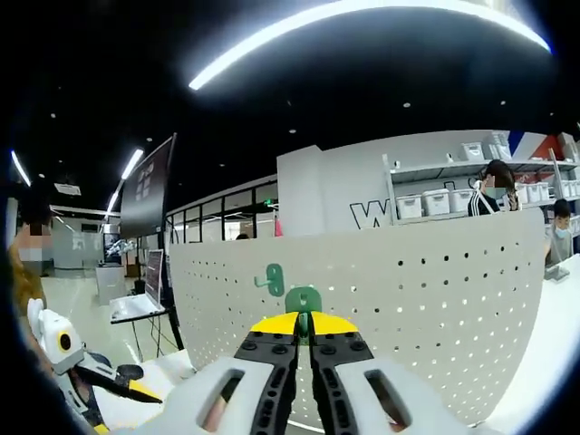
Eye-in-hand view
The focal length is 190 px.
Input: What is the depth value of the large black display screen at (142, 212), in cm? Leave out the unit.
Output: 56.6
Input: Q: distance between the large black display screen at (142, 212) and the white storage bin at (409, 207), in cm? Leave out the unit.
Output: 213.4
